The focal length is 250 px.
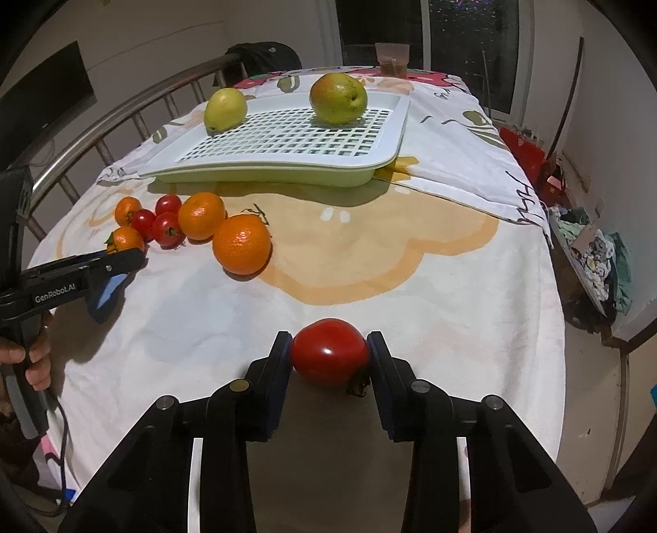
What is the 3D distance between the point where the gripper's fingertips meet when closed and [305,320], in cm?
1.8

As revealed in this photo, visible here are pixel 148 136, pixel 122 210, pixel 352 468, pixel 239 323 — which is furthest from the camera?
pixel 148 136

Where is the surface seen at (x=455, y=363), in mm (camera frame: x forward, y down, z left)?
(111, 46, -66)

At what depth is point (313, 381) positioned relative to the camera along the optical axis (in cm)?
10.1

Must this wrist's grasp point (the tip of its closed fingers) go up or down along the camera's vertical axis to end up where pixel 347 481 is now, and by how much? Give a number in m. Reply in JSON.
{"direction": "down", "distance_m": 0.057}

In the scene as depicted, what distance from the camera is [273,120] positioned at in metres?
0.32

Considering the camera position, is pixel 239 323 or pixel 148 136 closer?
pixel 239 323

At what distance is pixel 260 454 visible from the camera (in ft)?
0.31

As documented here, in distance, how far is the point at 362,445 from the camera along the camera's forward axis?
0.311ft

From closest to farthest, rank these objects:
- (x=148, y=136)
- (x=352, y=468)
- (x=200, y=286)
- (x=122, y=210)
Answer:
(x=352, y=468), (x=200, y=286), (x=122, y=210), (x=148, y=136)

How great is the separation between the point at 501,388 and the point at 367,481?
81 millimetres

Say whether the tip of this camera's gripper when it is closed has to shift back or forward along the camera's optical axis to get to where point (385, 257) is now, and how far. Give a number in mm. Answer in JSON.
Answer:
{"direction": "forward", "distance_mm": 27}

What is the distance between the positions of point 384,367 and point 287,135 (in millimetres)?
277

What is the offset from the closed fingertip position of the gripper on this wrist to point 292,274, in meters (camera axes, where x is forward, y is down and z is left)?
(0.027, -0.036, 0.022)

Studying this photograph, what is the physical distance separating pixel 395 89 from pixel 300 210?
1.371 feet

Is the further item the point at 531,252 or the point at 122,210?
the point at 122,210

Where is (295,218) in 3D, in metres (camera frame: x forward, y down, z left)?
(0.186, -0.041, 0.023)

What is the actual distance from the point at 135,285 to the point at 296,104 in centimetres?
35.1

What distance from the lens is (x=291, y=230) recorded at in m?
0.18

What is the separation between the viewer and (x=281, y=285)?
5.99 inches

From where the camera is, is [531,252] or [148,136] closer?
[531,252]

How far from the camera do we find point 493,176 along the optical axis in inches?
7.60

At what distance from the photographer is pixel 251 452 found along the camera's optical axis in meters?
0.10

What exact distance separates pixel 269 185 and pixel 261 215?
4.0 centimetres

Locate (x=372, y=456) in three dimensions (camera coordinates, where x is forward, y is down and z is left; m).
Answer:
(0.091, 0.083, -0.021)

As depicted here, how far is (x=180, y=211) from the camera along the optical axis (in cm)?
17.4

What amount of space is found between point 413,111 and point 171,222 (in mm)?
354
